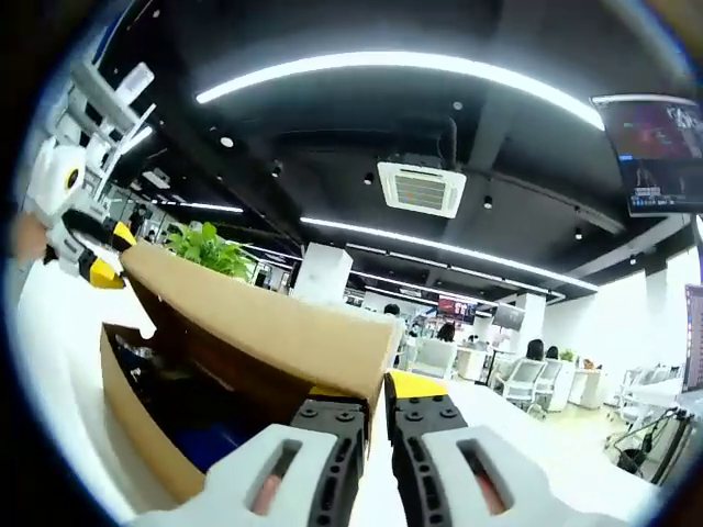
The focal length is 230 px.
Query: In three-dimensional space, how far apart are the spot at pixel column 467, row 187 and the spot at pixel column 536, row 125?
1) 126 cm 2) 190 cm
Result: 1
Query: Can you tell if the spot at pixel column 453, row 212 is closer to the camera than the spot at pixel column 533, row 318?
1) Yes 2) No
Result: 1
Query: Which is closest to the camera between the spot at pixel column 536, row 125 and the spot at pixel column 492, row 217?
1) the spot at pixel column 492, row 217 2) the spot at pixel column 536, row 125
Result: 2
Query: Okay, how far behind the spot at pixel column 462, row 152 does the spot at pixel column 467, row 187 sit?
1) 197 cm 2) 48 cm 3) 97 cm
Result: 2
Query: What's the distance to the spot at pixel column 401, row 153 from the camera position?
1) 132 cm 2) 234 cm 3) 733 cm 4) 414 cm
Result: 2
Query: Estimate the distance that separates the spot at pixel column 401, row 153 and the spot at pixel column 462, row 152.
1) 147 cm 2) 68 cm
Result: 2
